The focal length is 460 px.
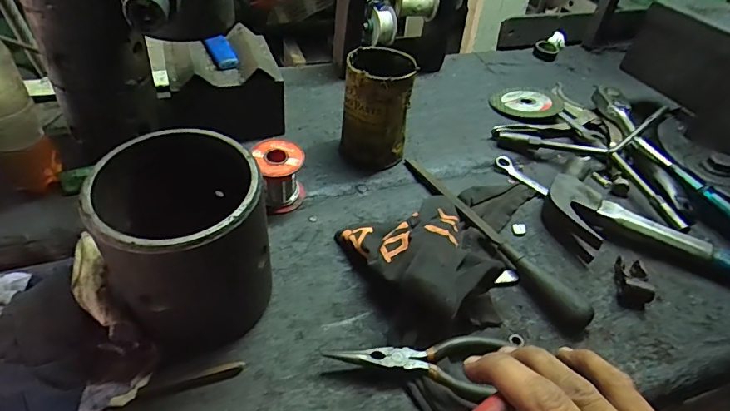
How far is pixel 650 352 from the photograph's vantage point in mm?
381

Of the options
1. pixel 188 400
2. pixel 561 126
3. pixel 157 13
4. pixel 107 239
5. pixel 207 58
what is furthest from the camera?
pixel 561 126

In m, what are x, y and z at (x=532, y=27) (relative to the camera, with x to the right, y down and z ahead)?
(0.305, -0.325, 0.843)

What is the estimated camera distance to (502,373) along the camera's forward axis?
23.7 cm

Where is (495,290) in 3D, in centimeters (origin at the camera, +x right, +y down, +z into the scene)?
(11.9, 7.8, 42.3)

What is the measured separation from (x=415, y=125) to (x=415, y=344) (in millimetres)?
334

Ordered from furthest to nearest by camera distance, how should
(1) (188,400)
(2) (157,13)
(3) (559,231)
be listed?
(3) (559,231) → (1) (188,400) → (2) (157,13)

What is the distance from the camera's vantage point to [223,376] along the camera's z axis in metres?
0.347

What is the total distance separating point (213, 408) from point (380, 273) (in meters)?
0.158

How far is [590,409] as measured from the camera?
22.6 cm

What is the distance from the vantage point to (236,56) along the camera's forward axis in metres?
0.526

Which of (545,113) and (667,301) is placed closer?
(667,301)

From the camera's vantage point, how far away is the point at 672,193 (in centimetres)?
52.8

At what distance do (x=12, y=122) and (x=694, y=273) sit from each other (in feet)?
2.108

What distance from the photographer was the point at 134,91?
450 mm

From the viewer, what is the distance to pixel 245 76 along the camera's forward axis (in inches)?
20.17

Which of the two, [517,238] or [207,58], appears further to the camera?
[207,58]

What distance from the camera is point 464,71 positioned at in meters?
0.751

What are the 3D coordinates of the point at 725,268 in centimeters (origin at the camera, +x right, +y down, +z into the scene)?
(33.7, 5.9, 43.3)

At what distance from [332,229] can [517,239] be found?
0.189m

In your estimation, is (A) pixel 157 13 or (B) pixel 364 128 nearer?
(A) pixel 157 13

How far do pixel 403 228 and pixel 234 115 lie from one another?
0.252 metres

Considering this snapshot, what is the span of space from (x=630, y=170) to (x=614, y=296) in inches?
7.27
